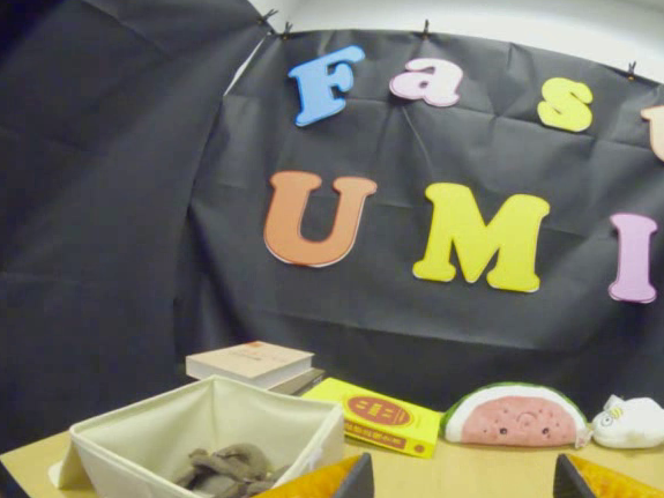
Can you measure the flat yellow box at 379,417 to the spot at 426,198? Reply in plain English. The distance is about 70.3 centimetres.
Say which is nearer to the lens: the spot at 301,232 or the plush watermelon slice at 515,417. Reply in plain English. The plush watermelon slice at 515,417, I think.
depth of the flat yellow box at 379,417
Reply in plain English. Roughly 60.9 centimetres from the viewpoint.
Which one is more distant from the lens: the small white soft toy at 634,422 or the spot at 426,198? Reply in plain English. I'd go with the spot at 426,198.
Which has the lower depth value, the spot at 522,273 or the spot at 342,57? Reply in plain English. Should be the spot at 522,273.
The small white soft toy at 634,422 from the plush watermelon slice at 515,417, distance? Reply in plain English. Close to 26.0 centimetres.
